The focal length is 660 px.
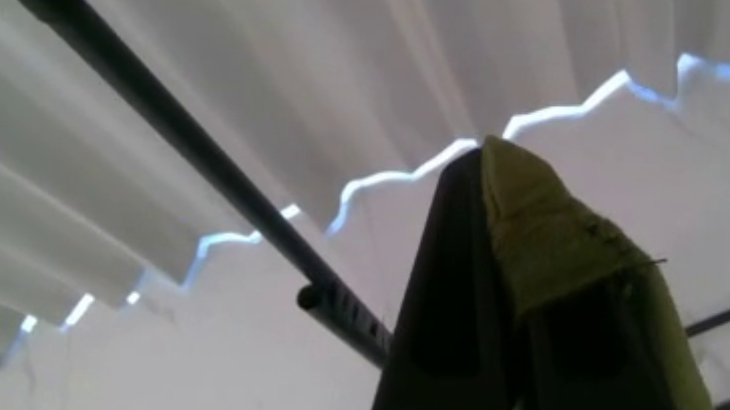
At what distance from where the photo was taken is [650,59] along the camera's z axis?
130.5cm

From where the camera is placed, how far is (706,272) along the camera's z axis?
1.152 m

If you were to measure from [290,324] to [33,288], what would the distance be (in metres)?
0.602

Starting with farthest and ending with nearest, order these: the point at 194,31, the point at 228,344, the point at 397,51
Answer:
the point at 228,344, the point at 397,51, the point at 194,31

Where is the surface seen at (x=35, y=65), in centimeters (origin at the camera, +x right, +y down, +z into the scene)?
(-51.5, -22.2, 107.8)

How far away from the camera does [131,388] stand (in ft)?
4.941

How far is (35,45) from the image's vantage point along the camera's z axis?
1.042 metres

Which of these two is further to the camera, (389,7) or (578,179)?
(578,179)

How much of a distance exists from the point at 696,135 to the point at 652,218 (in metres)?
0.217

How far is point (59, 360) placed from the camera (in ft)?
5.317

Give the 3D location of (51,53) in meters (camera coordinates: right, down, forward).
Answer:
(-0.482, -0.237, 1.058)

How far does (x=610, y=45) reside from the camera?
1321 millimetres

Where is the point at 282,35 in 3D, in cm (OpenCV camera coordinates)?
(-14.1, -30.2, 116.8)

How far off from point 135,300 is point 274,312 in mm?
381

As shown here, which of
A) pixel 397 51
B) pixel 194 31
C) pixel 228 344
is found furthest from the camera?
pixel 228 344

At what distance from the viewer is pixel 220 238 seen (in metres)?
1.618

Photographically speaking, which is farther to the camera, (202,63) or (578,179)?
(578,179)

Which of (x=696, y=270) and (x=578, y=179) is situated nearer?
(x=696, y=270)

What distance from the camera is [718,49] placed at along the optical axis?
130.8cm

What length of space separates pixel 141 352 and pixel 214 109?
66.0 centimetres

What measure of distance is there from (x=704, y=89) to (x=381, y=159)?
0.732 m

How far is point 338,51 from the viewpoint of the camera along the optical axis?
120.9cm

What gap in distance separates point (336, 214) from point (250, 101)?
38.6 cm
